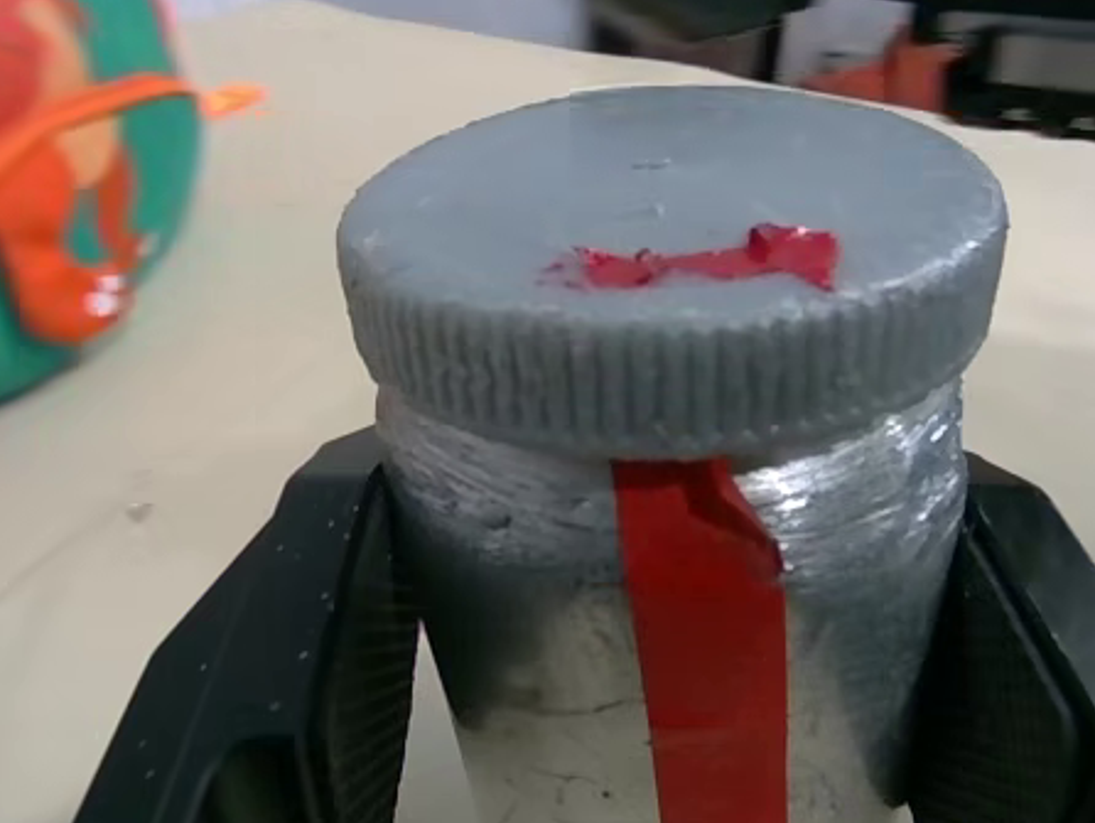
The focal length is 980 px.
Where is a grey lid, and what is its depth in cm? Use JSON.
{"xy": [681, 367], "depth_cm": 5.6}
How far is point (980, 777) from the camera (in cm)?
6.7
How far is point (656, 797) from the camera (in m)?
0.071
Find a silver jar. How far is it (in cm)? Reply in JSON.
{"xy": [524, 379], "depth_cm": 5.8}
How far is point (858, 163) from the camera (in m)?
0.074
